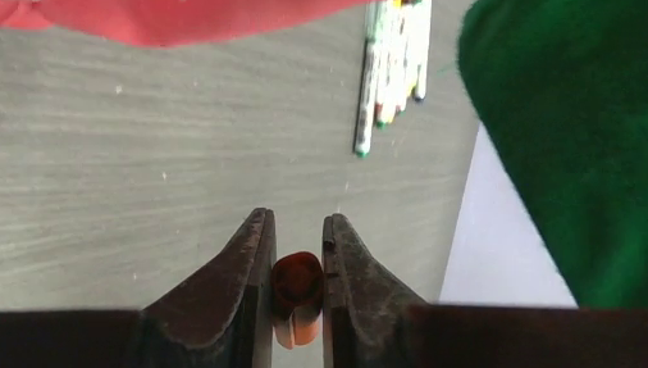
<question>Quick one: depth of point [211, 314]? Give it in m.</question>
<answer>approx. 0.079 metres</answer>
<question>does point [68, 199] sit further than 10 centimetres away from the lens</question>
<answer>yes</answer>
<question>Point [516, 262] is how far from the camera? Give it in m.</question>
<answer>approx. 0.772 metres</answer>
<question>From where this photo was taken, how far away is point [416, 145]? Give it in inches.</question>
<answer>approx. 22.6 inches</answer>
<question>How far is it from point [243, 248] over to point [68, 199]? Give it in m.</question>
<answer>approx. 0.151 metres</answer>
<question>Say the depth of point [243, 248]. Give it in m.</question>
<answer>approx. 0.111 metres</answer>
